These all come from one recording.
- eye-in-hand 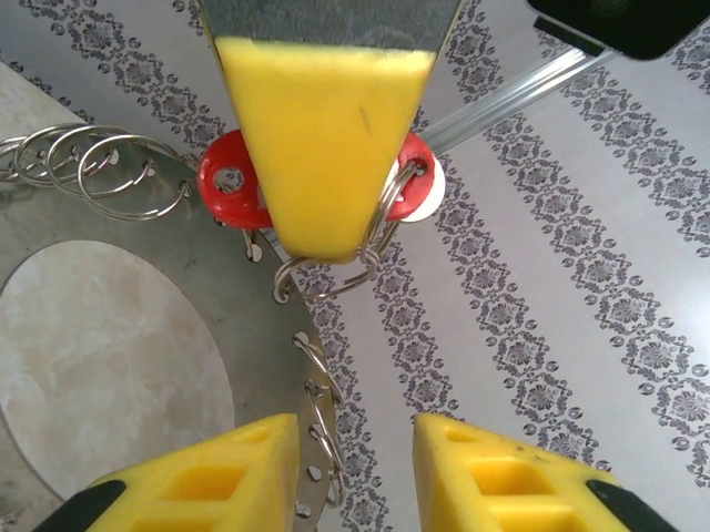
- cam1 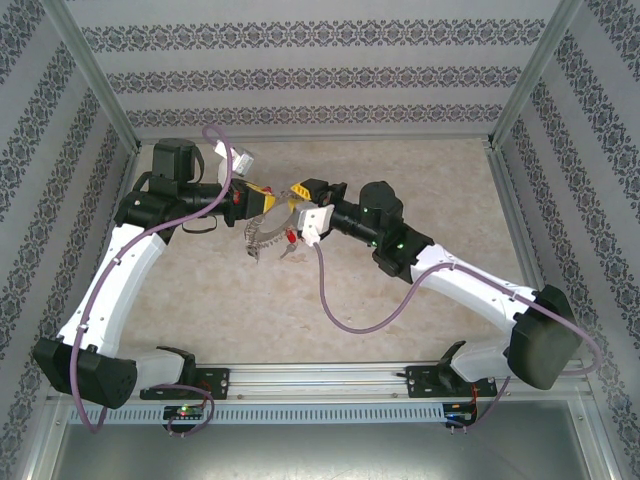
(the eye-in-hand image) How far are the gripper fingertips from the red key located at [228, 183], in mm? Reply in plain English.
Measured from the fingertips, the red key located at [228, 183] is 61 mm away.

